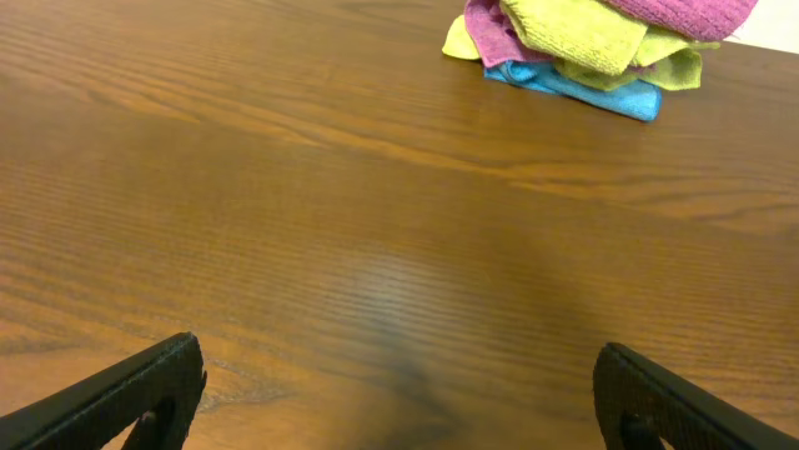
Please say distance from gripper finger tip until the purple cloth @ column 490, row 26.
Roughly 0.379 m
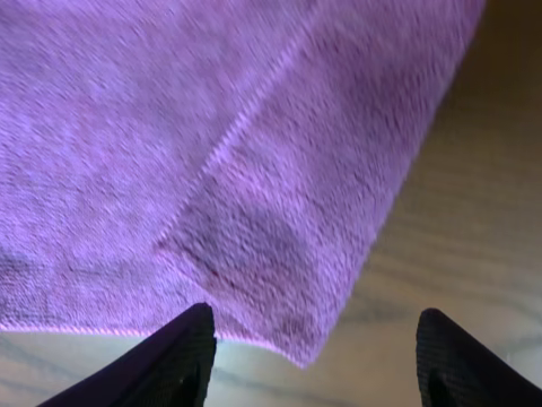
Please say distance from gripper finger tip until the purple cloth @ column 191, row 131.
Roughly 0.095 m
